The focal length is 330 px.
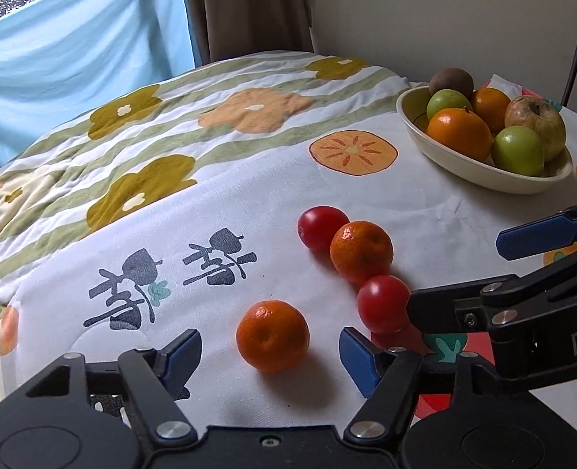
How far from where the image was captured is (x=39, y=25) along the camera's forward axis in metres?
0.842

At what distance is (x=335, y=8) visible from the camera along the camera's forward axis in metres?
1.144

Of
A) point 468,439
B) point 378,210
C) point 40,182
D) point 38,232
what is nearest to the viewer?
point 468,439

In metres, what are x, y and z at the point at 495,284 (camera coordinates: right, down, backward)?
(0.067, 0.015, -0.090)

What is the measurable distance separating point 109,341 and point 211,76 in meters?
1.042

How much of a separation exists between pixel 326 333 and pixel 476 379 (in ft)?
0.347

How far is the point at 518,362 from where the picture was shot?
6.6cm

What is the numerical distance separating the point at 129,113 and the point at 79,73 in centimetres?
52.1

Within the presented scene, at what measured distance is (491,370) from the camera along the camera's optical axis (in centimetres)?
8.0

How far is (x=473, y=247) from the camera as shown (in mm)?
214

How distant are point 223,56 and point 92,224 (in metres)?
1.067

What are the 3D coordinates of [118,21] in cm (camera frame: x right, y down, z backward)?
(-70.6, -93.8, -105.4)

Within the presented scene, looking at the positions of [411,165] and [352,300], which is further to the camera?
[411,165]

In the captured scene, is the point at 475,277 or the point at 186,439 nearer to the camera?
the point at 186,439

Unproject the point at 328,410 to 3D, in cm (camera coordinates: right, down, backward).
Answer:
(2.1, 8.8, -14.8)

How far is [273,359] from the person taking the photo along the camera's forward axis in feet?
0.444

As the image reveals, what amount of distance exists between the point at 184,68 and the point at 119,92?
0.323m

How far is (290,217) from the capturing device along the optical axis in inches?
9.84

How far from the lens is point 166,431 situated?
2.20 inches

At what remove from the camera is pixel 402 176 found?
0.277 metres

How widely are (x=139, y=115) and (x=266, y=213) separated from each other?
2.787 ft

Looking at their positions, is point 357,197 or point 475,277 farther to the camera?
point 357,197

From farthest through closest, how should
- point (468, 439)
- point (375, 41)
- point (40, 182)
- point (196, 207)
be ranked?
point (375, 41) > point (40, 182) > point (196, 207) > point (468, 439)
